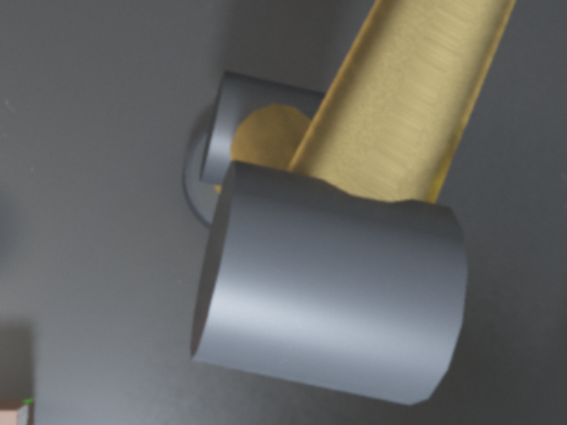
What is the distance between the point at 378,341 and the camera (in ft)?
0.80

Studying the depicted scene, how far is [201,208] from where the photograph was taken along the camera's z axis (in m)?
0.55

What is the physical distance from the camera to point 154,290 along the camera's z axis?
1.869 feet

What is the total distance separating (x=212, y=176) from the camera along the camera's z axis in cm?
44.5

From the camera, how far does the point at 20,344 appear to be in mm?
544
